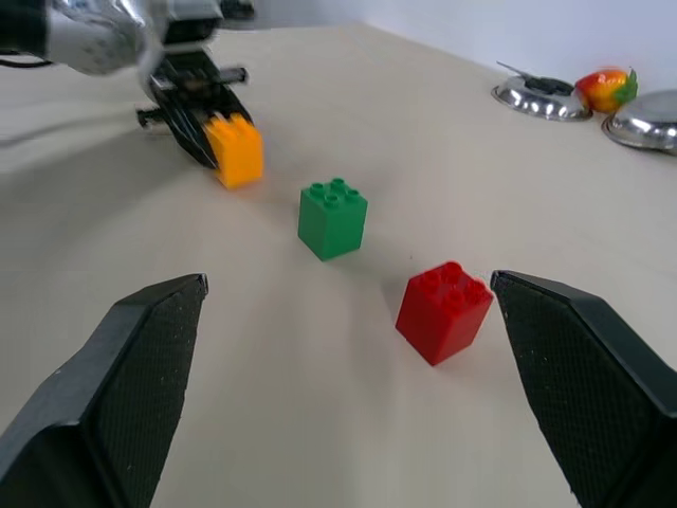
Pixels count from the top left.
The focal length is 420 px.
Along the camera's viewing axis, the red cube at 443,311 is 0.190 m out.
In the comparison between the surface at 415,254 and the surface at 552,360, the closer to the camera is the surface at 552,360.
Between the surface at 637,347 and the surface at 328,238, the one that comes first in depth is the surface at 637,347.
